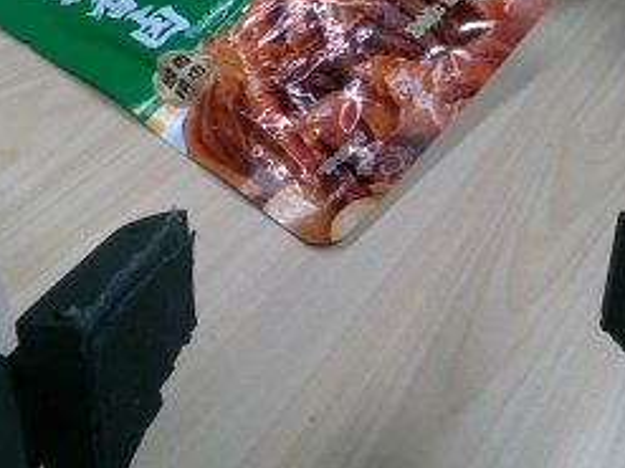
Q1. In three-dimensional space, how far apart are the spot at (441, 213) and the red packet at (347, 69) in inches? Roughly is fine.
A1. 3 inches.

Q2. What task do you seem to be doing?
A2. Picking up a food packet

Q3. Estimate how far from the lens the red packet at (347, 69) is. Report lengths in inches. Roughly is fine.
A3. 8 inches.

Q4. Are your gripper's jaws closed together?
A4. No, the jaws are wide apart.

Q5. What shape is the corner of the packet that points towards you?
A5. The corner is rounded.

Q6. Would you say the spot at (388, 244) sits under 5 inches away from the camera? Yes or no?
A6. No.

